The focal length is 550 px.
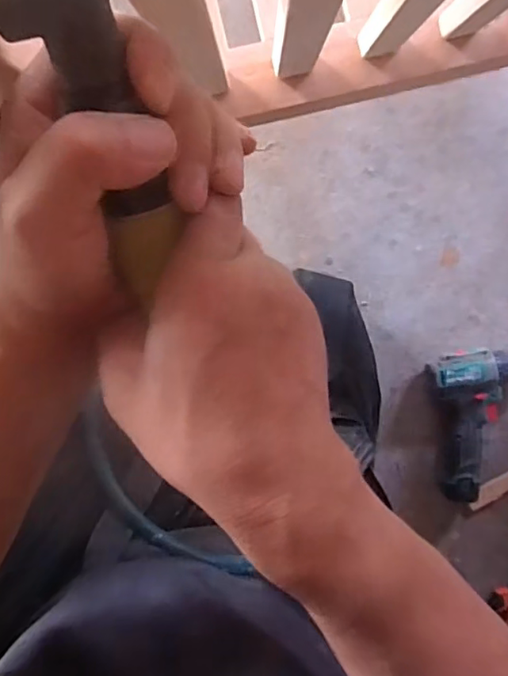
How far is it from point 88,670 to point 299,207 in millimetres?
618

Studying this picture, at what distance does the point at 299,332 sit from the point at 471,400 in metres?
0.599

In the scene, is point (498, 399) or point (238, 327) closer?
point (238, 327)

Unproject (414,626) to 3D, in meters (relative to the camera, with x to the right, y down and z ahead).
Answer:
(0.072, 0.129, 0.250)

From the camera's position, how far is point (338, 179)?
790 mm

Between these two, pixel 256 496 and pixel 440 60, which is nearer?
pixel 256 496

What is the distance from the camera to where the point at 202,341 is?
0.691 ft

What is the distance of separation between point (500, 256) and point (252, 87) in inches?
20.45

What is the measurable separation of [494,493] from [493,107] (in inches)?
22.23

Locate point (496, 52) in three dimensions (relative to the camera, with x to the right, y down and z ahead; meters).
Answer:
(0.196, -0.231, 0.426)

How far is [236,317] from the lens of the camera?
0.708 ft

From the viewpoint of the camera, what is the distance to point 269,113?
1.458 feet

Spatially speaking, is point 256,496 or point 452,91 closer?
point 256,496

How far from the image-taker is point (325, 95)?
1.431 ft

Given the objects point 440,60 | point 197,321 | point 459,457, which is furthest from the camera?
point 459,457

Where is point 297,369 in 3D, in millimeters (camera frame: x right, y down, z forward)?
(19, 13, 234)

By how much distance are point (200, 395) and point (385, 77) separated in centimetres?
33.6

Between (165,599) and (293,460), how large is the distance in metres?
0.218

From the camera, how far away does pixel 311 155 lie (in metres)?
0.790

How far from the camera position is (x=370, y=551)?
0.241 m

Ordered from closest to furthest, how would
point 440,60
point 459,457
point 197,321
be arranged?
point 197,321 → point 440,60 → point 459,457

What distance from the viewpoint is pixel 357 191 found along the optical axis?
31.10 inches

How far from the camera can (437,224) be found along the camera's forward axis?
31.07 inches
